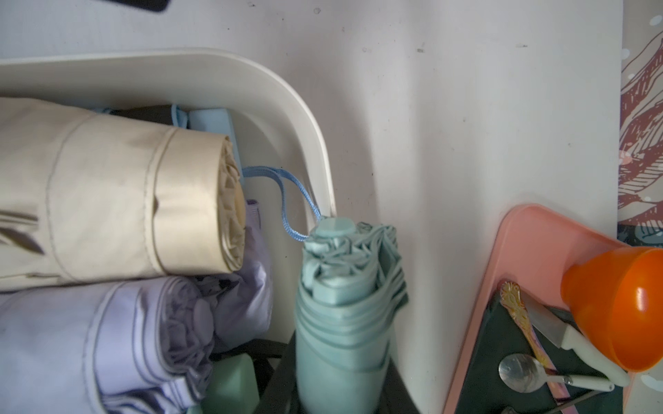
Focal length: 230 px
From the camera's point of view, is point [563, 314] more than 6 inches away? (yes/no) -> yes
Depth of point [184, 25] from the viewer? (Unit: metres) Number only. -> 0.158
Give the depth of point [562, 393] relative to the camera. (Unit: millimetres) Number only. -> 273
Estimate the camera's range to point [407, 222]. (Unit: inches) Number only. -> 8.4
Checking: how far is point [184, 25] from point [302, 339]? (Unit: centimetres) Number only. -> 19.9
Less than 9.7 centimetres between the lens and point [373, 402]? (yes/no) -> yes
